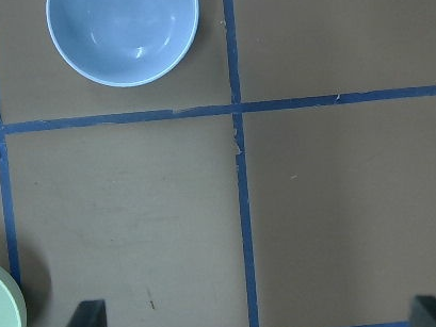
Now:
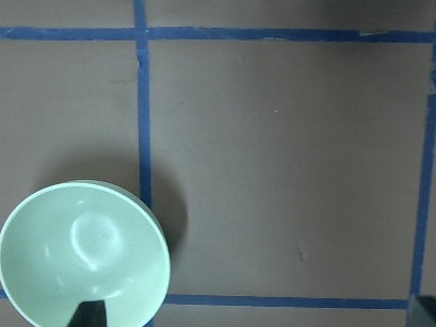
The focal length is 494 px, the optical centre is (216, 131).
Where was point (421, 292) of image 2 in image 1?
[260, 326]
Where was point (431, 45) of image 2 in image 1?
[231, 115]
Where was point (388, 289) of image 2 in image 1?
[233, 326]
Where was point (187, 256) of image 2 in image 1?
[53, 314]
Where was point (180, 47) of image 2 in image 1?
[31, 137]
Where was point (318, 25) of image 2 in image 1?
[138, 108]
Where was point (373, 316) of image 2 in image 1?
out of view
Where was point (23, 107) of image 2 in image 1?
out of view
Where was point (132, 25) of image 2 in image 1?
out of view
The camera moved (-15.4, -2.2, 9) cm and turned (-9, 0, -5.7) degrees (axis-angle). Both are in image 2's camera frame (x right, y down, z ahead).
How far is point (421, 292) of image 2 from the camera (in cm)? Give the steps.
Same point in image 1: (260, 326)
Lens distortion: small
Corrected for the turn = (260, 326) rotated by (9, 0, 5.7) degrees = (243, 244)
Shift in x = 243 - 421 = -178 px
Pixels from centre = 243 - 216 = 27 px
Depth = (focal length * move right - pixels from centre * move ahead) / shift = (494 * (-15.4) - 27 * 9) / (-178) = (-7607.6 - 243) / (-178) = -7850.6 / (-178) = 44.1 cm
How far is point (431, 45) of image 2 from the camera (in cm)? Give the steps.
Same point in image 1: (231, 115)
Lens distortion: small
Corrected for the turn = (231, 115) rotated by (9, 0, 5.7) degrees = (237, 38)
Shift in x = 237 - 431 = -194 px
Pixels from centre = 237 - 216 = 21 px
Depth = (focal length * move right - pixels from centre * move ahead) / shift = (494 * (-15.4) - 21 * 9) / (-194) = (-7607.6 - 189) / (-194) = -7796.6 / (-194) = 40.2 cm
